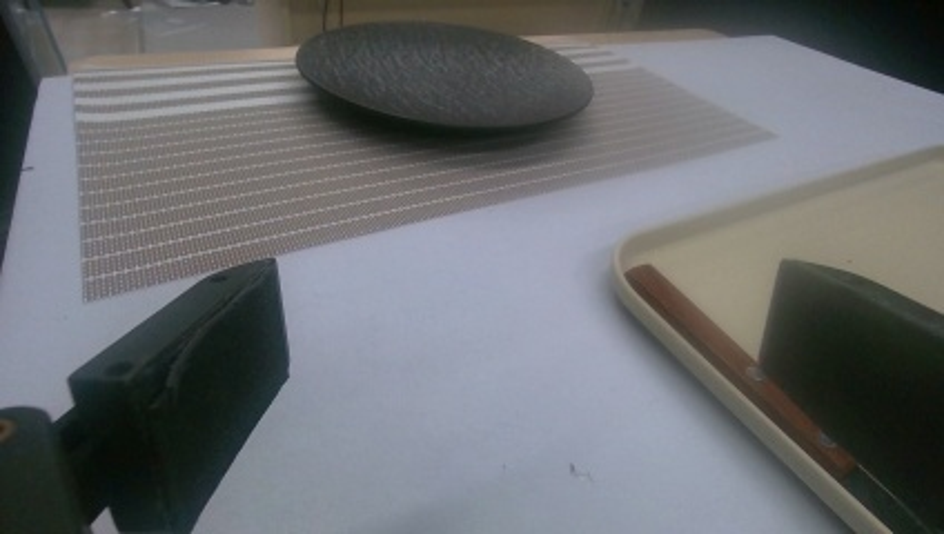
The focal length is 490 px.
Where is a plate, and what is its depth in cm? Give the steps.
Position in the image: (428, 72)
Endpoints: (296, 57), (590, 94)
Apparent span = sqrt((590 - 296)**2 + (94 - 57)**2) = 296 px
Physical span ~ 20.0 cm
Distance from the camera = focal length * physical span / apparent span = 490 * 20.0 / 296 = 33.1 cm
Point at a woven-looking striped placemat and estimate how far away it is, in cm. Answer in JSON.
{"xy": [234, 176], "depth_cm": 24.4}
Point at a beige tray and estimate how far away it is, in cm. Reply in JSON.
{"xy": [856, 223], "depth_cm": 28.3}
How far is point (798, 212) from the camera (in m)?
0.28
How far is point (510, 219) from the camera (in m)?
0.25
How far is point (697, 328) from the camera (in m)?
0.18
